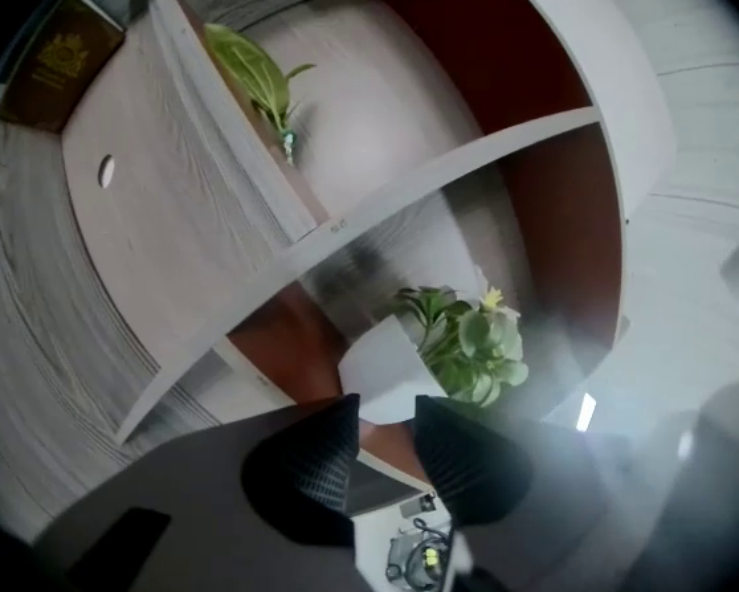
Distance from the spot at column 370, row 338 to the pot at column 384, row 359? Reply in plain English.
They're about 2.4 cm apart.
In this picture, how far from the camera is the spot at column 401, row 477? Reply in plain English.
Roughly 14.1 cm from the viewpoint.
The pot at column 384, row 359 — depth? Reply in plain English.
I'd estimate 13.7 cm.
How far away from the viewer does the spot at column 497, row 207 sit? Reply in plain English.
20.0 cm.
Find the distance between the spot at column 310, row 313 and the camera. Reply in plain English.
Estimated at 19.5 cm.
